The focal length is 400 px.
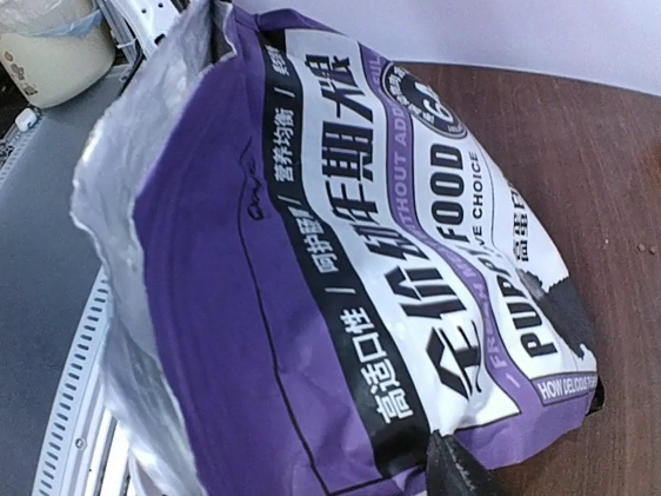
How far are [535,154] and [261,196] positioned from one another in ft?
1.244

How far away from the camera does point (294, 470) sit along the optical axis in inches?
3.52

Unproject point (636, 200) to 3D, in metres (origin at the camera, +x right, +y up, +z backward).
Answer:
(0.347, 0.052, -0.358)

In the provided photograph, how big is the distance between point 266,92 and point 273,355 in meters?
0.115

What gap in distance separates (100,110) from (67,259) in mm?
294

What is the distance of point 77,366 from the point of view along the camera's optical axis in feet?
1.130

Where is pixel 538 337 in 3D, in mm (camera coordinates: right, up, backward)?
(92, -40, -159)

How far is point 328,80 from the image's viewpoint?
186 millimetres

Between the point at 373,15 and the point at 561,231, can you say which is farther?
the point at 373,15

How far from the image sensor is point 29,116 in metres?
0.587

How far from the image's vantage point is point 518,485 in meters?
0.251

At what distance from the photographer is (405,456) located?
0.104m

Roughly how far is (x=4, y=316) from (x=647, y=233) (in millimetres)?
767

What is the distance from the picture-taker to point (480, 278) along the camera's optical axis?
0.503 ft

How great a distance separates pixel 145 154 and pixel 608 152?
19.65 inches

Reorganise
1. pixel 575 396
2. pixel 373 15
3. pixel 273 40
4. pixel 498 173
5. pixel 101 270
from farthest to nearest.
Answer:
pixel 373 15 → pixel 101 270 → pixel 498 173 → pixel 273 40 → pixel 575 396

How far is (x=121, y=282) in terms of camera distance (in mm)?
78

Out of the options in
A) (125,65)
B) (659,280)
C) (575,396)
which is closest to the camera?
(575,396)

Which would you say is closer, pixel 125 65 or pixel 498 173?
pixel 498 173

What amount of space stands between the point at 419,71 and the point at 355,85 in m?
0.362

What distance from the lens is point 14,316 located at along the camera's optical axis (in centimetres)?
38.4

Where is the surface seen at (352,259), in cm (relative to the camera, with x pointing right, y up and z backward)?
(0.7, -0.4, -13.3)

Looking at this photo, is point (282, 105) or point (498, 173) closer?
point (282, 105)
